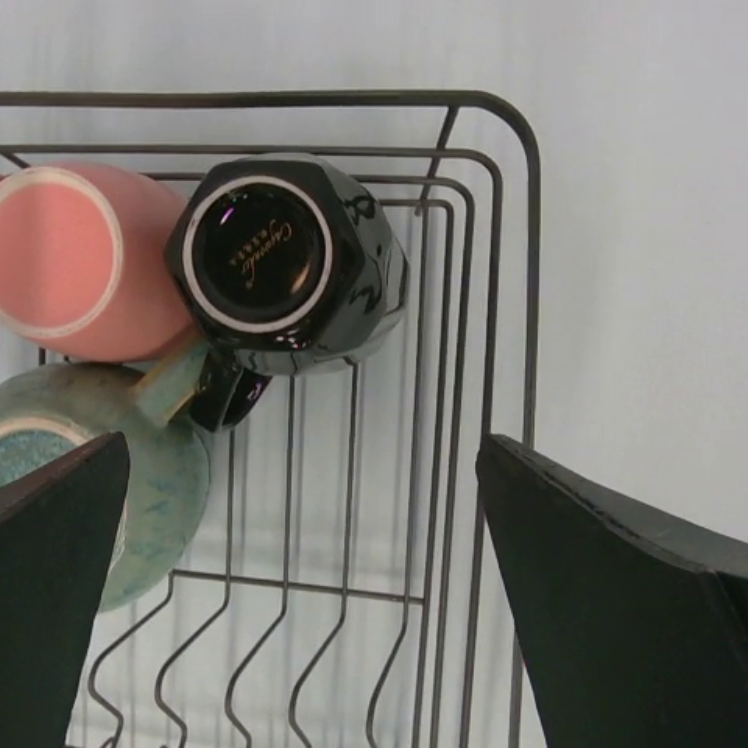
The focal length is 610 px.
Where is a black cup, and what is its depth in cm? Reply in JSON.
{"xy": [287, 261], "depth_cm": 18.2}
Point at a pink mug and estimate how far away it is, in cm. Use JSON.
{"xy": [69, 237], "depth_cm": 20.2}
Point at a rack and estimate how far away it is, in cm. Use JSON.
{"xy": [415, 669], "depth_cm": 31.8}
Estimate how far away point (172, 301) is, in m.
0.23
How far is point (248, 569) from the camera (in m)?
0.33
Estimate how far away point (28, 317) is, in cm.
20.5
